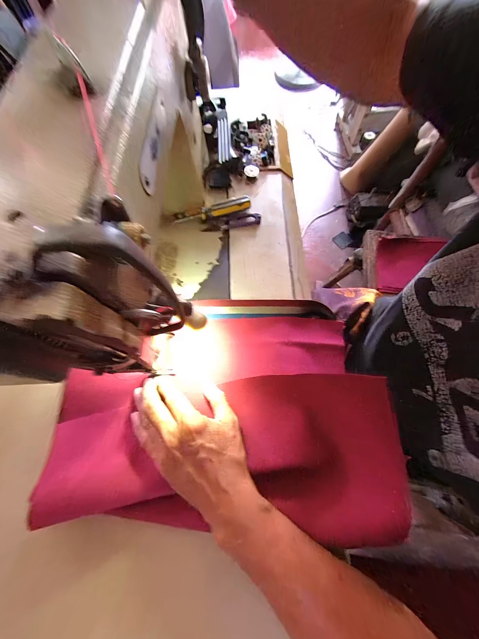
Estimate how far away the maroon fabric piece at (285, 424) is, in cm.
25.8
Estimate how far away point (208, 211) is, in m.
0.354
